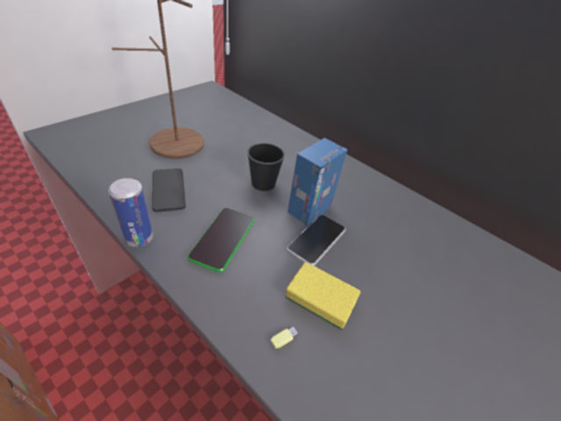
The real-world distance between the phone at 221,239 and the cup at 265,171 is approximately 19.1 centimetres.
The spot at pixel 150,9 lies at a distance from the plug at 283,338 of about 96.9 centimetres.
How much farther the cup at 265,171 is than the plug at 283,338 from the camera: 22.1 centimetres.
